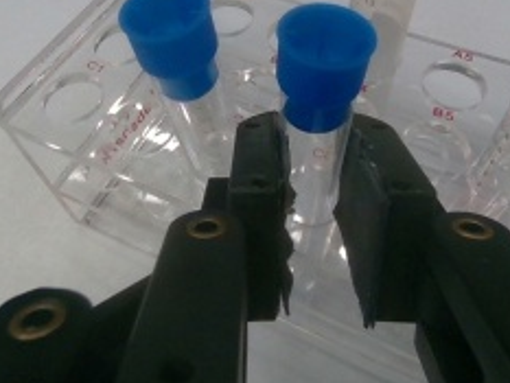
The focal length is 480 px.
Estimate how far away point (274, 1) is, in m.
0.155
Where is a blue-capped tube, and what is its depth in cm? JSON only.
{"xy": [327, 40], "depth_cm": 6.5}
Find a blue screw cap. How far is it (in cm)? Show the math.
Position in the image: (167, 20)
Endpoints: (139, 58), (212, 22)
Span in the image = √((212 - 139)² + (58 - 22)²) = 81 px
True span ≈ 1.4 cm
Depth = focal length · true span / span in the image = 480 · 1.4 / 81 = 8.3 cm
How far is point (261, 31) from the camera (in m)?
0.149
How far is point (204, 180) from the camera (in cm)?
10.1
